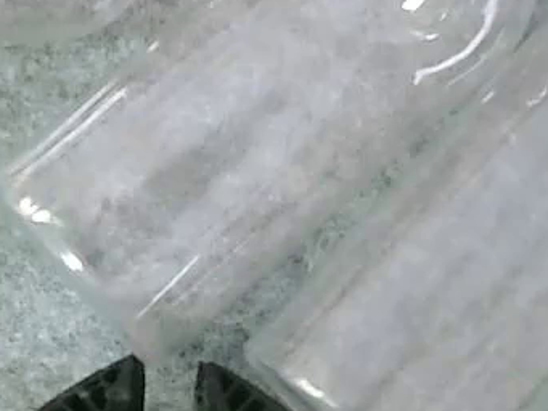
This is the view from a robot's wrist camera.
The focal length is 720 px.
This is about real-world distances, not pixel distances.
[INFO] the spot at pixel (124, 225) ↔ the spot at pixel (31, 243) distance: 1.8 cm.
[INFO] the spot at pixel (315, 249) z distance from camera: 14.1 cm.
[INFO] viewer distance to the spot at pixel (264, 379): 13.5 cm.
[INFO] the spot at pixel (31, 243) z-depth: 13.5 cm.
